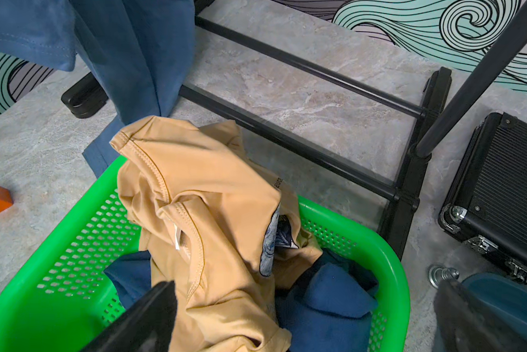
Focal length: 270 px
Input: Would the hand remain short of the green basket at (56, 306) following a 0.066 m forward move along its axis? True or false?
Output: true
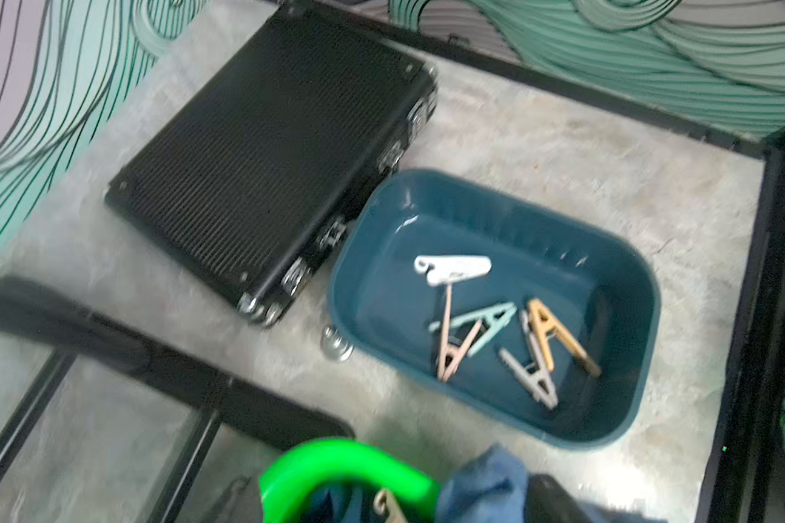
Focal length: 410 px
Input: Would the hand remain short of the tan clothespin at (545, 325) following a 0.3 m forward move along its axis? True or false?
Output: false
